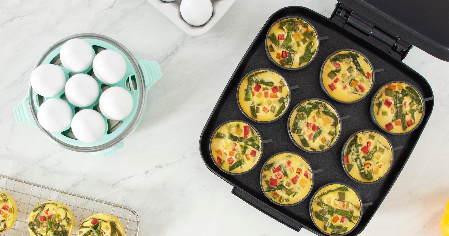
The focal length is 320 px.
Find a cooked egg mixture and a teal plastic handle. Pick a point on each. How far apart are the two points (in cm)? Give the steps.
Cooked egg mixture: at (292, 42), depth ≈ 39.2 cm
Teal plastic handle: at (149, 72), depth ≈ 39.4 cm
Offset across the image ≈ 18.1 cm
Depth offset = 39.4 − 39.2 = 0.2 cm
Straight-line distance = √(offset across the image² + depth offset²) = √(18.1² + 0.2²) = 18.1 cm
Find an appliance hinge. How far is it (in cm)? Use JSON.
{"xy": [373, 30], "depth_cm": 36.8}
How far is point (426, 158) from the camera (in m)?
0.449
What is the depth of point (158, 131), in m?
0.440
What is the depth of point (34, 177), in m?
0.442
